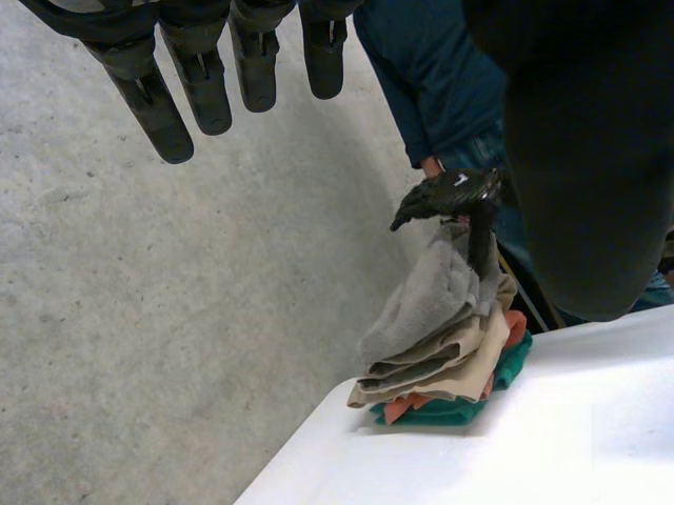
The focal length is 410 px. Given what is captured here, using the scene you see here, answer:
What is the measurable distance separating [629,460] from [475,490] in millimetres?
150

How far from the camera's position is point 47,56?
706mm

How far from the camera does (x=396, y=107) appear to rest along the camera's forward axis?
3.746ft

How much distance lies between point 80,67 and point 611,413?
0.969m

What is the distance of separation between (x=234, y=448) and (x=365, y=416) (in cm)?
23.6

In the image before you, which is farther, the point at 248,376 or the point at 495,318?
the point at 248,376

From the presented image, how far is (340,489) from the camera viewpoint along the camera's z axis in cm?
56.1

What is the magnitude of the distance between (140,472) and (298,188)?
72.7 cm

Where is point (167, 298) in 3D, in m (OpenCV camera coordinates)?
(-0.296, 0.074, 0.718)

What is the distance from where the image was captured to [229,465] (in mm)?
696

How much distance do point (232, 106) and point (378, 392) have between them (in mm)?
768

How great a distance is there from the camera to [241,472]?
2.327ft

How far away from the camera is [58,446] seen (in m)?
0.535

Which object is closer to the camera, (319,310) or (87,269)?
(87,269)

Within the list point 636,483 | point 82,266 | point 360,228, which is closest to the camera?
point 636,483

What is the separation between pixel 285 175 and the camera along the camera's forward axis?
107.7cm

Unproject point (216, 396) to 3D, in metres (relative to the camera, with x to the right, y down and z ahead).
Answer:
(-0.213, 0.246, 0.723)

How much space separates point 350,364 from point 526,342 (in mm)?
472

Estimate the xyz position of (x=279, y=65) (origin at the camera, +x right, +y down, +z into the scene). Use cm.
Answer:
(-17.4, -56.8, 122.5)

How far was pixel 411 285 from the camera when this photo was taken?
543 mm

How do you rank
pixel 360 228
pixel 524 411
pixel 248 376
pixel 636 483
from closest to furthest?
pixel 636 483 < pixel 524 411 < pixel 248 376 < pixel 360 228

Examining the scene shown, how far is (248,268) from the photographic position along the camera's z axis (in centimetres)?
87.7

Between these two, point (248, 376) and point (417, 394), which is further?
point (248, 376)
